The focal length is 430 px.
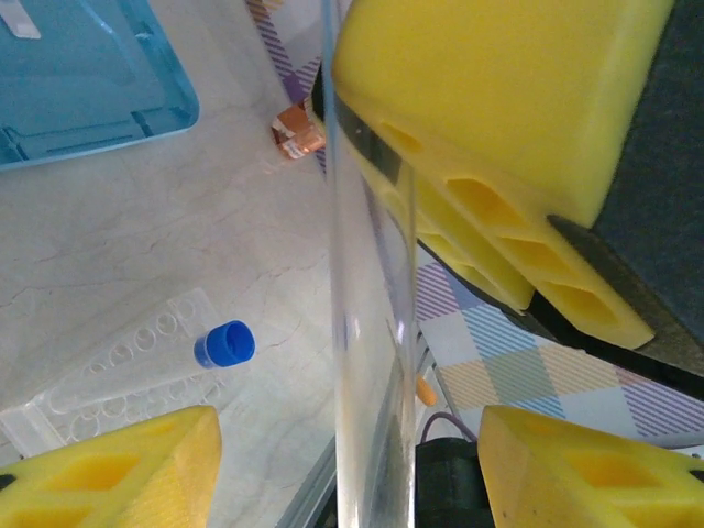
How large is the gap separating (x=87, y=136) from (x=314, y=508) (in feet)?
1.18

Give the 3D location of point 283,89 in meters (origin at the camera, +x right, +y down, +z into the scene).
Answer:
(-0.084, -0.235, 0.576)

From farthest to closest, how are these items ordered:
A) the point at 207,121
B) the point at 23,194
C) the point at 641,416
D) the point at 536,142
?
the point at 641,416 > the point at 207,121 > the point at 23,194 > the point at 536,142

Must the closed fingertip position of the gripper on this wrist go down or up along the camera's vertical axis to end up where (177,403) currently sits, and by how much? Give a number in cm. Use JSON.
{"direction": "down", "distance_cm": 6.3}

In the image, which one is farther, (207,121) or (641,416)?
(641,416)

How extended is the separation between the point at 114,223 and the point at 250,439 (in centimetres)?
19.9

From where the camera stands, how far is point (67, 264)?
273mm

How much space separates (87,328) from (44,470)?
23.9 centimetres

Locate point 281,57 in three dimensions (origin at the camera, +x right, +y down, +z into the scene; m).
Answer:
(-0.094, -0.302, 0.625)

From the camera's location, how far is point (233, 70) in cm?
49.1

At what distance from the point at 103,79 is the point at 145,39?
7.6 centimetres

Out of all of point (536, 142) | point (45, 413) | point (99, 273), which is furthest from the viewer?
point (99, 273)

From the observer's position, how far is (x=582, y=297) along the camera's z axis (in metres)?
0.07

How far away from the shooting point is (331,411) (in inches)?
17.85

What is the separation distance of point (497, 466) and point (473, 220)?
0.163 feet

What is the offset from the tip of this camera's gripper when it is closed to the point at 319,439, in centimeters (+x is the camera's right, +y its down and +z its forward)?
(-2.7, 13.6, 33.0)

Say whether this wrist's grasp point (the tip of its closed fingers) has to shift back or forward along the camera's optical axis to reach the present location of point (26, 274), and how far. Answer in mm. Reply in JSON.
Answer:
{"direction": "forward", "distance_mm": 159}

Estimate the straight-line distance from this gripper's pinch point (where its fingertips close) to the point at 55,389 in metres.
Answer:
0.23

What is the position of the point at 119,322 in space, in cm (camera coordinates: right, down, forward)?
(-15.3, 3.9, 29.0)

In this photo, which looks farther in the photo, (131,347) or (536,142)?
(131,347)

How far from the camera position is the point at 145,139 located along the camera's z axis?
1.108ft

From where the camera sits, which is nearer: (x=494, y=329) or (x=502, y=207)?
(x=502, y=207)

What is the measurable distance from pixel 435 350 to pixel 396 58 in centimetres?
69.6

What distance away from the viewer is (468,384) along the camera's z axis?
2.339ft

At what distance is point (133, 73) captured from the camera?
35.9cm

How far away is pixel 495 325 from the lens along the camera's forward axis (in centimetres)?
66.1

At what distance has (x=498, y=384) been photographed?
69.2cm
